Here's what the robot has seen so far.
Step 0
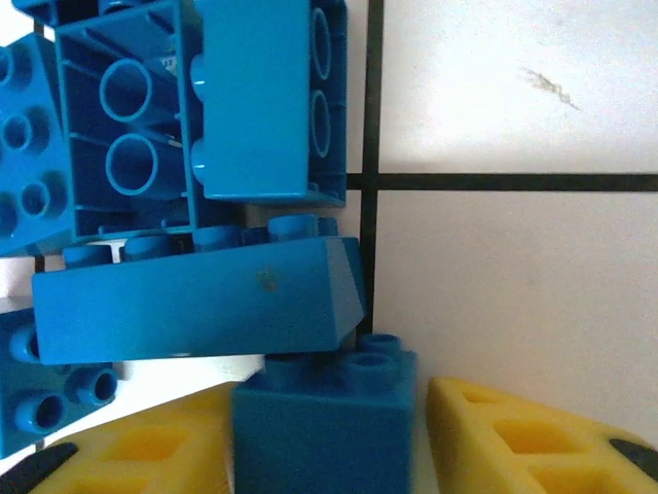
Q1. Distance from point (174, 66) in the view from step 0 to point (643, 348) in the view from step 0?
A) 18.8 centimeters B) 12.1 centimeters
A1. B

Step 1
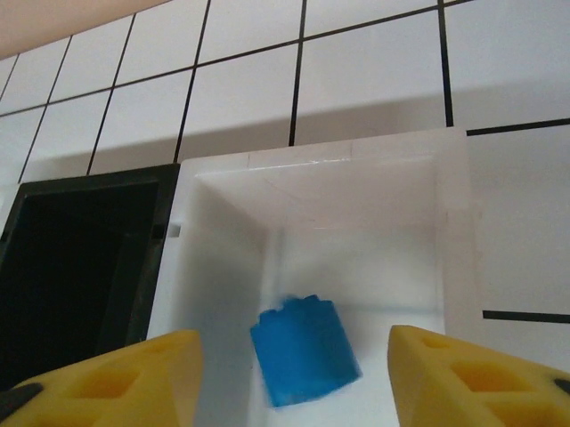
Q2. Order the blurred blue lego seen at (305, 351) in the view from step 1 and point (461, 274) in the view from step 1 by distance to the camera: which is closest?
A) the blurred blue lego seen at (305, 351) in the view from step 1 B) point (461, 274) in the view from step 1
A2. B

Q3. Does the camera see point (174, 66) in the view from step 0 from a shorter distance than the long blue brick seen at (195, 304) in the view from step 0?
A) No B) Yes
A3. A

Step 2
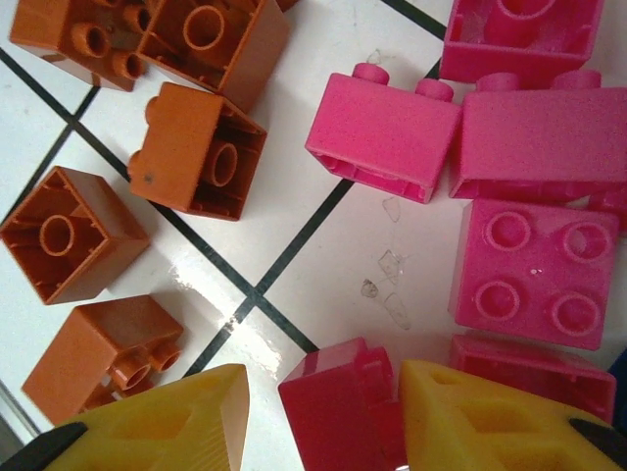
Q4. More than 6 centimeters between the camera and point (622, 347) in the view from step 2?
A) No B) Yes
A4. B

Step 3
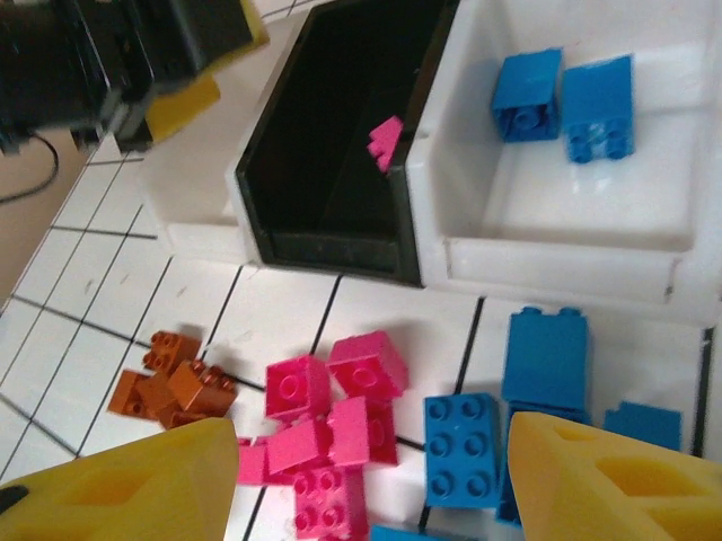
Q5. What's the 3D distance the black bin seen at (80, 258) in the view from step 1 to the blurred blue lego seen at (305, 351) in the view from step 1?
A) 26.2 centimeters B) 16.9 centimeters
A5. B

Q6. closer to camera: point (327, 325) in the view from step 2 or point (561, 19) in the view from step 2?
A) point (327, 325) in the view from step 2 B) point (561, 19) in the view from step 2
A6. B

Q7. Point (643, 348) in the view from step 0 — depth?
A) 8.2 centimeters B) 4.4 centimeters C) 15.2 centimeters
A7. A

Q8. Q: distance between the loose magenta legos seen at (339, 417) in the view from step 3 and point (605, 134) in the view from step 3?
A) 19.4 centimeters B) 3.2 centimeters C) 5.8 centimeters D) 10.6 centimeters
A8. A

